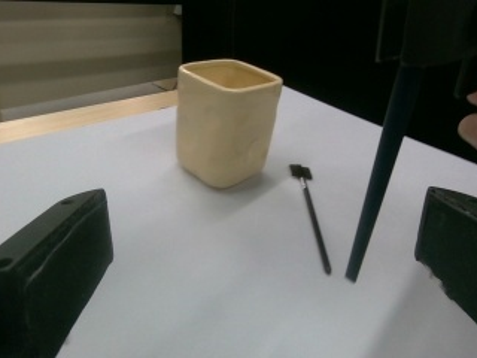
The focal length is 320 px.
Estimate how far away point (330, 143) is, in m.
0.467
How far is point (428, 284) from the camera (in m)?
0.271
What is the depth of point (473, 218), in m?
0.074
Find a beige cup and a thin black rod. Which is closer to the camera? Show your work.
Beige cup: at (230, 91), depth ~ 27.7 cm
Thin black rod: at (406, 90), depth ~ 10.4 cm
Comparison: 10.4 < 27.7
Answer: thin black rod
